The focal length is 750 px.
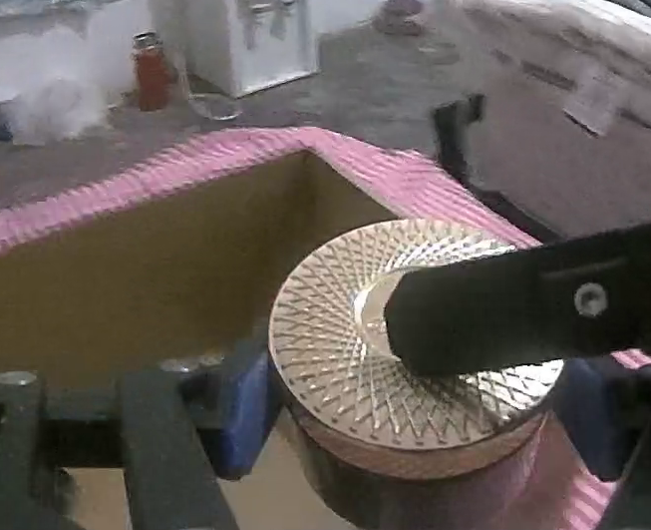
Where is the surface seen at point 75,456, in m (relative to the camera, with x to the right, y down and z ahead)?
(-0.037, 0.029, 0.103)

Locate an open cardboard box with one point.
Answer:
[44, 276]

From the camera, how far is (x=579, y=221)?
80.8 cm

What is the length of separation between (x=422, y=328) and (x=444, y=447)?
2.0 cm

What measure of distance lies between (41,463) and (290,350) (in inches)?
2.15

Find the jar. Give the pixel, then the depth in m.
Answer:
(413,416), 0.121 m

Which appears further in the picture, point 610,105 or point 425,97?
point 425,97

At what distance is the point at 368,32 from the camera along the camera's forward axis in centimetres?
214.5

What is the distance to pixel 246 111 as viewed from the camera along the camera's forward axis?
70.27 inches

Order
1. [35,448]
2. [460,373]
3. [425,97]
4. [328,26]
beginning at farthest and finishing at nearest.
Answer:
[328,26] > [425,97] > [460,373] > [35,448]

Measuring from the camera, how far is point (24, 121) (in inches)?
67.39

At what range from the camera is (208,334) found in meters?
0.43

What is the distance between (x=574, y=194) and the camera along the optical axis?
0.79 metres

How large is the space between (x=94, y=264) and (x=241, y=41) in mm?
1510

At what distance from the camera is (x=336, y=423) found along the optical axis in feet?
0.40

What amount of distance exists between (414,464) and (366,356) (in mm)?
21

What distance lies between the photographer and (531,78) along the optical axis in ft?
2.49

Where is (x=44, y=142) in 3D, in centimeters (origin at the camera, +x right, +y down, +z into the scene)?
(-69.3, -27.8, 170.2)

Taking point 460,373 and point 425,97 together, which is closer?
point 460,373
